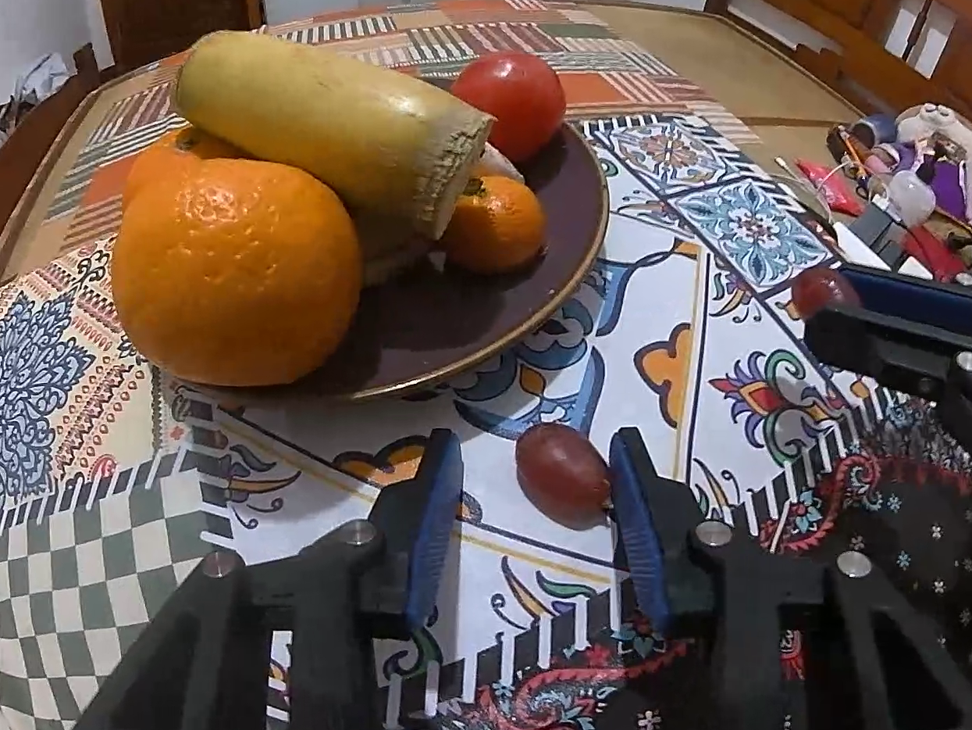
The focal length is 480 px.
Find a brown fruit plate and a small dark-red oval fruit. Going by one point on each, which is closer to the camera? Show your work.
Brown fruit plate: pixel (575, 255), depth ≈ 15.2 cm
Small dark-red oval fruit: pixel (564, 471), depth ≈ 11.4 cm
Compare the depths: 11.4 < 15.2
Closer to the camera: small dark-red oval fruit
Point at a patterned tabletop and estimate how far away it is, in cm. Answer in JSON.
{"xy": [731, 255], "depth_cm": 20.0}
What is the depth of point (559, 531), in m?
0.118
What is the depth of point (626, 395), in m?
0.148
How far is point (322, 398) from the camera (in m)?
0.109
